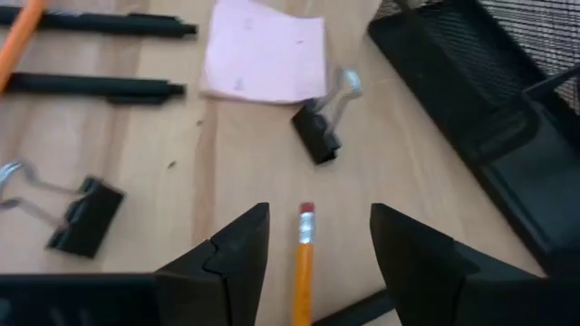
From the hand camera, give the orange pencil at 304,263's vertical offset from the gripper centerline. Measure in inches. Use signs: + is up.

-1.3

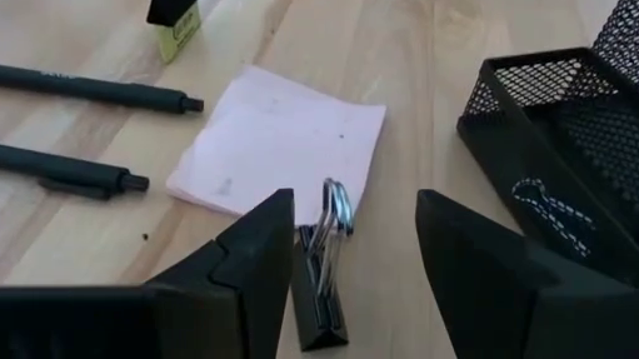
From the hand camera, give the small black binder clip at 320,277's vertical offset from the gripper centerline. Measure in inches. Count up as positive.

-1.1

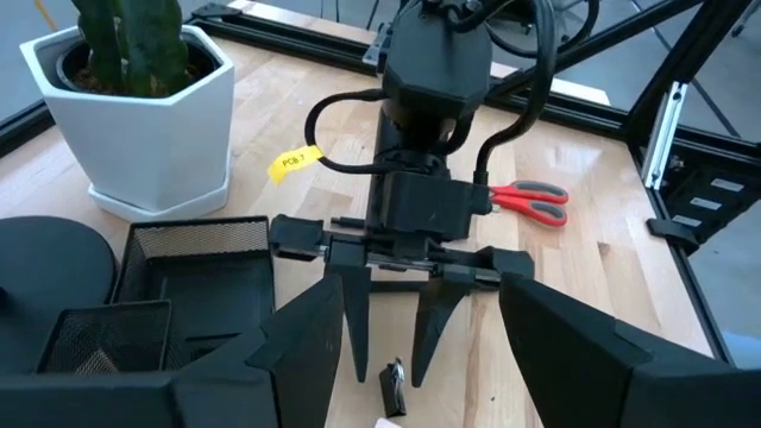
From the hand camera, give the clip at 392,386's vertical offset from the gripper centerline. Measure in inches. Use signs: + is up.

-6.2

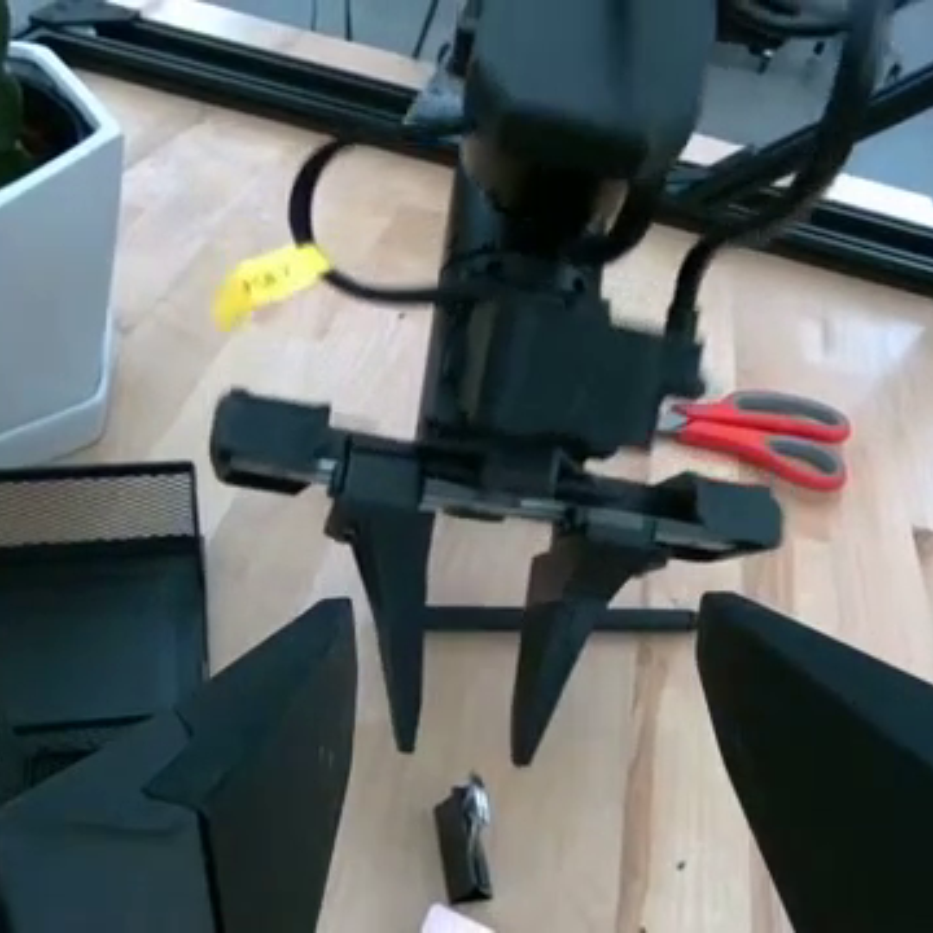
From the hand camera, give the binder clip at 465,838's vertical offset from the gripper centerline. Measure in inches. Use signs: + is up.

-6.1

